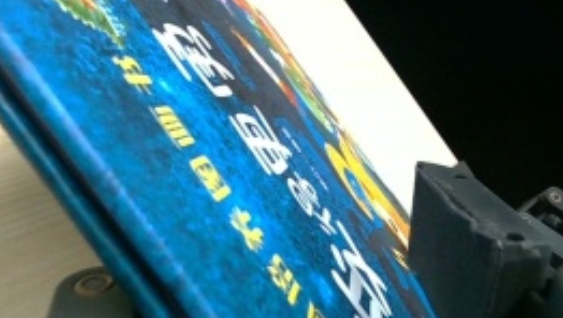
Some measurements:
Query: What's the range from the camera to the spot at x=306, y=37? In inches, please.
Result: ~16.0in.
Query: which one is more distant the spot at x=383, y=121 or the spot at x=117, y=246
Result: The spot at x=383, y=121.
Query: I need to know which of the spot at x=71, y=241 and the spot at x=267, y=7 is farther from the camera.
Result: The spot at x=267, y=7.
